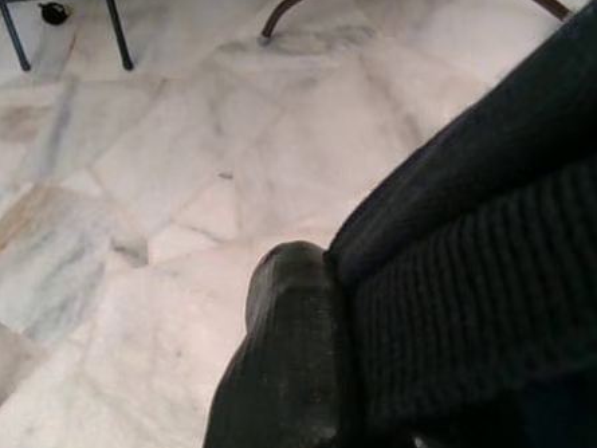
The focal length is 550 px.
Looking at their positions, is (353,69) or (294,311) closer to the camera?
(294,311)

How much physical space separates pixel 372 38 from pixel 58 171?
27.96 inches

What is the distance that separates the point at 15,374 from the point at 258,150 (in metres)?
0.575

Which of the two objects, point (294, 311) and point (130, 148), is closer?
point (294, 311)

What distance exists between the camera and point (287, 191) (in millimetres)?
928

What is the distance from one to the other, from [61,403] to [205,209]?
39.5cm

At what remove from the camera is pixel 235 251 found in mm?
907

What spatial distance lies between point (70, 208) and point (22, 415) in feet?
1.317

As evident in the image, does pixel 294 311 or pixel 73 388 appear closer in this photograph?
pixel 294 311

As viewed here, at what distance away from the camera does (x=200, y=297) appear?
887mm

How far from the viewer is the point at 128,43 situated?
131.6cm

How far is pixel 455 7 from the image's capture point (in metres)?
0.994

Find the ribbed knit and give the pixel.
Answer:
(541, 271)

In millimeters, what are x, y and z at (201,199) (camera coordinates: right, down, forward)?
(-173, -44, 985)

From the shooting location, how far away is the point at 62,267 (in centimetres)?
102.2

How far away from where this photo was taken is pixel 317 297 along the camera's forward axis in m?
0.067

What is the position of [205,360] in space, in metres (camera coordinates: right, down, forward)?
(-0.141, 0.209, 0.831)

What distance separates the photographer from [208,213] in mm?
964
